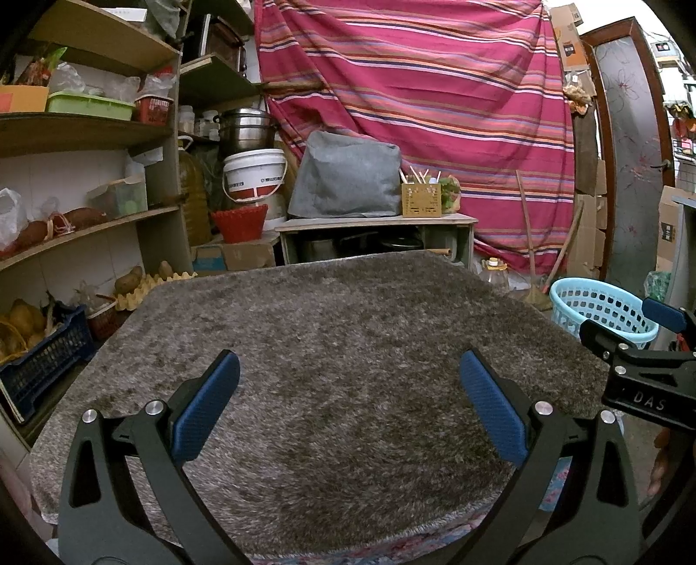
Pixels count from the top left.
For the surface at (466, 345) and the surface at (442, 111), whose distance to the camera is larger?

The surface at (442, 111).

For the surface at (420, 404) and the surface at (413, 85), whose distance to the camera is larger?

The surface at (413, 85).

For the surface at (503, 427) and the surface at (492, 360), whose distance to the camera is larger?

The surface at (492, 360).

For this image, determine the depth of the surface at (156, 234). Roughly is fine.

85 cm.

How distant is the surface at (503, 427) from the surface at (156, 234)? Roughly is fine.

115 cm.

